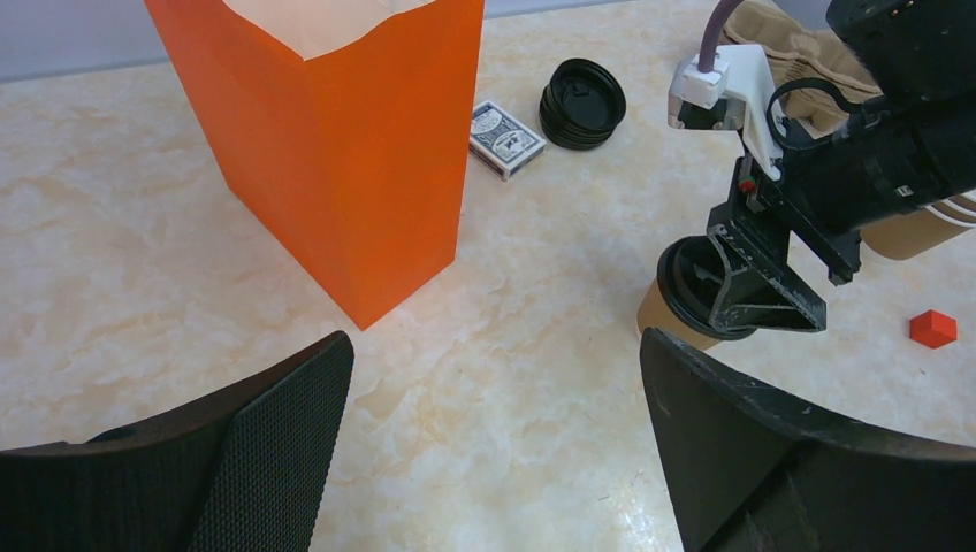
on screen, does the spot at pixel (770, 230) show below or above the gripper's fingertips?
Above.
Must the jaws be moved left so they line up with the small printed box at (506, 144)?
no
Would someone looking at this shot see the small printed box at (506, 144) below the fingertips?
No.
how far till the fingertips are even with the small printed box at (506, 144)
Approximately 37.5 cm.
